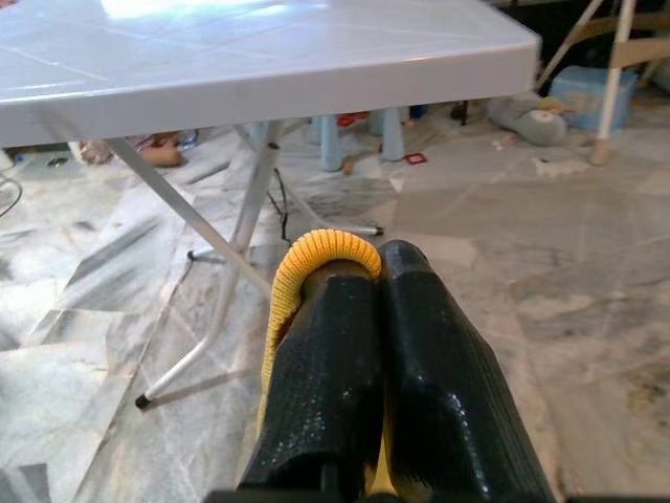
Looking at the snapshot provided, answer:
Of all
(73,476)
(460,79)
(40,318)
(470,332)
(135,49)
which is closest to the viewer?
(470,332)

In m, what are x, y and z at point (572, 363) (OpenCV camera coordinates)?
(0.521, 0.252, 0.922)

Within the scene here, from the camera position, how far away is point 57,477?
0.847m

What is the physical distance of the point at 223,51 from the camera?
438 mm

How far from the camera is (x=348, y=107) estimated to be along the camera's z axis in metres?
0.399

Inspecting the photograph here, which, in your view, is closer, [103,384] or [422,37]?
[422,37]

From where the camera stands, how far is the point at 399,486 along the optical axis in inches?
2.70

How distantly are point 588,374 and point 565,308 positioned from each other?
18.1cm

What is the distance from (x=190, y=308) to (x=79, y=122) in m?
0.822

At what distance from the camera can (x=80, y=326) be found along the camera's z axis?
44.98 inches

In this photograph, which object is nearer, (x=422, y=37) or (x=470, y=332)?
(x=470, y=332)

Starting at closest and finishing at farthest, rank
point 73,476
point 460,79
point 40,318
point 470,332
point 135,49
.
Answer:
point 470,332 < point 460,79 < point 135,49 < point 73,476 < point 40,318

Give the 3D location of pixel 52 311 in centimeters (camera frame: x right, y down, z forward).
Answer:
(-79.2, 18.1, 119.4)

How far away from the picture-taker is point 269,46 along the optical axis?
1.431ft

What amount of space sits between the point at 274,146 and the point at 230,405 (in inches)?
22.85

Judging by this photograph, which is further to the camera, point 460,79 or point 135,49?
point 135,49

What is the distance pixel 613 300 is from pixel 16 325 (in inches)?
61.92

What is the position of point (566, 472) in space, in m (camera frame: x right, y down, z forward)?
(0.428, 0.411, 0.774)

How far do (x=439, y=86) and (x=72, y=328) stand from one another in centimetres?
115.4

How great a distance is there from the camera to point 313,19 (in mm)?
505

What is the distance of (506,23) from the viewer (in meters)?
0.421

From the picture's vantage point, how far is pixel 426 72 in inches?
15.10

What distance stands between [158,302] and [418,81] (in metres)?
1.022
